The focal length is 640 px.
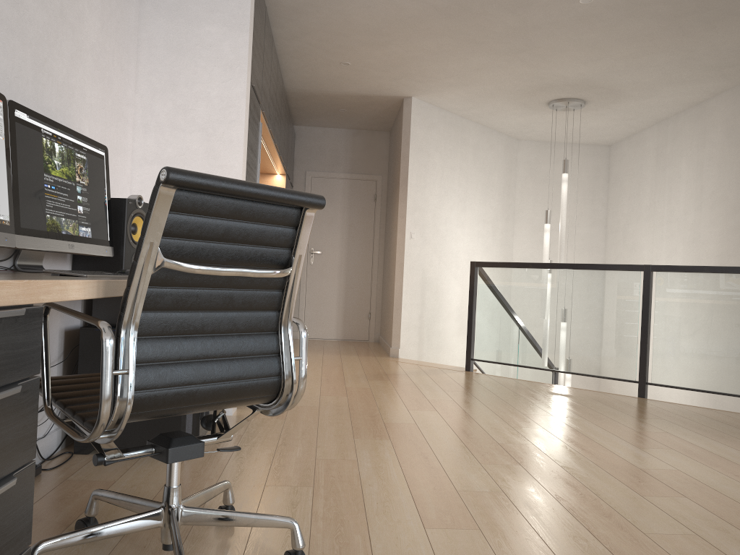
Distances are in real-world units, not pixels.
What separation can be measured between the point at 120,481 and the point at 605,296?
3.91 meters

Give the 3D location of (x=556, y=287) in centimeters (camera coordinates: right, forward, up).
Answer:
(154, 531, -8)

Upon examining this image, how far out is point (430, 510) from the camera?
86.5 inches

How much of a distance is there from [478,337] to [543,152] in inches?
141

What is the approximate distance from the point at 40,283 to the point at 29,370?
6.0 inches

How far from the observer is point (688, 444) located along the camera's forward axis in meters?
3.38

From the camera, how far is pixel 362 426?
3.43m

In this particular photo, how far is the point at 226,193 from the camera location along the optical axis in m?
1.43

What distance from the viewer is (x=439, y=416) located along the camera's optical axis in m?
3.77

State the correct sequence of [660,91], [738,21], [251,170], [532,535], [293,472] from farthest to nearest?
1. [660,91]
2. [738,21]
3. [251,170]
4. [293,472]
5. [532,535]

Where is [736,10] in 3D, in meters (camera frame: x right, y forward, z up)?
(2.45, 4.28, 1.78)

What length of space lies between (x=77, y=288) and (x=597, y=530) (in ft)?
5.72

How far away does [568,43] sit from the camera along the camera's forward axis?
16.4ft

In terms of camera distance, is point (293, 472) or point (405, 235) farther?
point (405, 235)

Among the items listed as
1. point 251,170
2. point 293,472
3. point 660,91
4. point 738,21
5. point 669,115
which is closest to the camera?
point 293,472

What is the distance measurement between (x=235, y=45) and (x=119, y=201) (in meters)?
1.31

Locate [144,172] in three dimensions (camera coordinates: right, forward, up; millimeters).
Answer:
(-1237, 3510, 576)

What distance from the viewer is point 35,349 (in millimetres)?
1130

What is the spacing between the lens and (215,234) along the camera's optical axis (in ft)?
4.89

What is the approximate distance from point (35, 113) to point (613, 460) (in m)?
2.77

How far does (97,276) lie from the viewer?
5.88 ft

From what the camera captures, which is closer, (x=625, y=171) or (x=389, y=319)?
(x=389, y=319)
